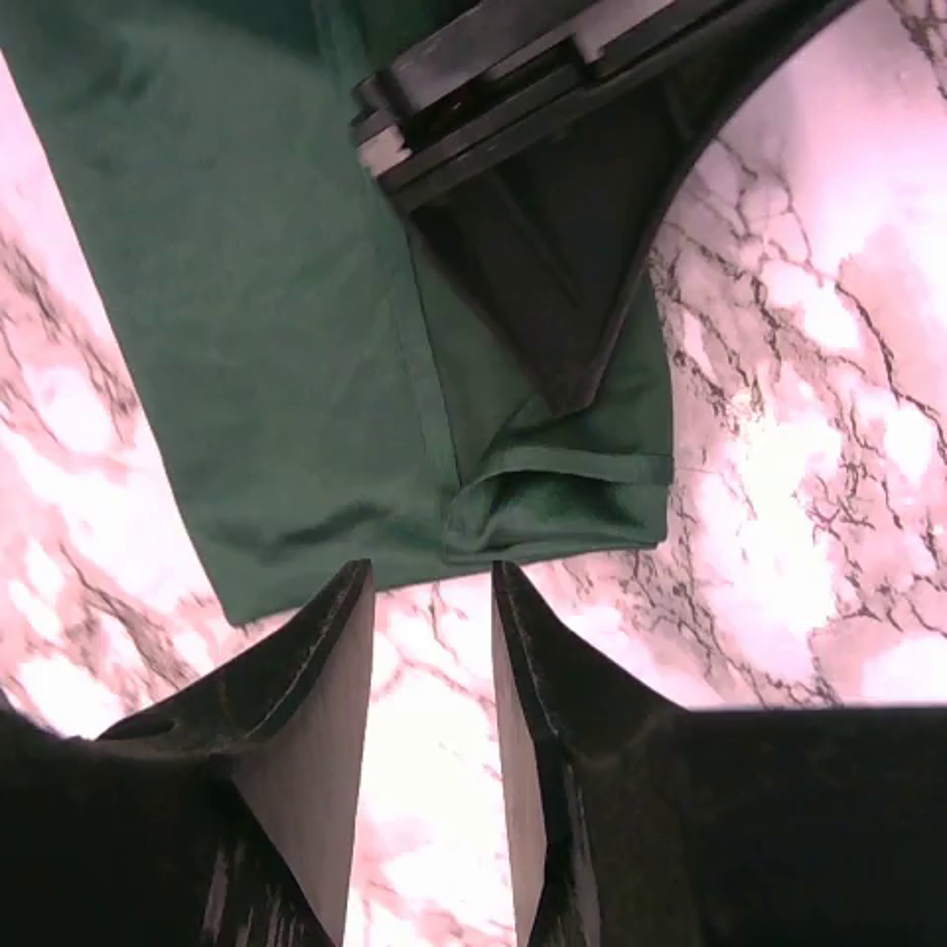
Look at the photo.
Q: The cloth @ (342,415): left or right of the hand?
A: left
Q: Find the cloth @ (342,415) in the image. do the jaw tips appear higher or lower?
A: lower
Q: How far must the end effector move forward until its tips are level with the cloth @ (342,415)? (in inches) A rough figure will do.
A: 4
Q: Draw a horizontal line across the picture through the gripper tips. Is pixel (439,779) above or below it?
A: below
